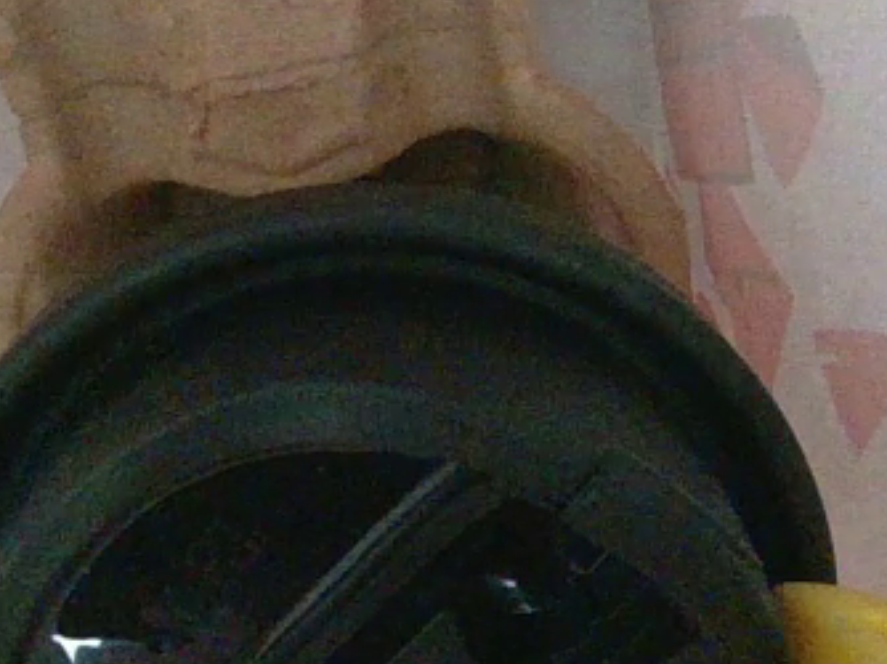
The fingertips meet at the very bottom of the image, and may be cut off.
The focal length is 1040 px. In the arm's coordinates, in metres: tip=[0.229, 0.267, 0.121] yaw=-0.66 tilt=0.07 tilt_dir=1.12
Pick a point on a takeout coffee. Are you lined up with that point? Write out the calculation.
Takeout coffee: pixel (359, 415)
Spot straight below the gripper: (373, 646)
Offset right in the picture ≈ -0.001 m
Offset up in the picture ≈ 0.029 m
Picture right, in the arm's axes = (cos(yaw), sin(yaw)) = (cos(-0.66), sin(-0.66)) = (0.790, -0.613)
Picture up, in the arm's axes = (-sin(yaw), cos(yaw)) = (0.613, 0.790)
Move = offset right × picture right + offset up × picture up = -0.001 × (0.790, -0.613) + 0.029 × (0.613, 0.790) = (0.017, 0.024) m
New position = tip + move = (0.229, 0.267) + (0.017, 0.024) = (0.246, 0.291) m
Length of the move = √(0.017² + 0.024²) = 0.029 m
Lined up (within 0.02 m)? 0.029 ≥ 0.02, so no
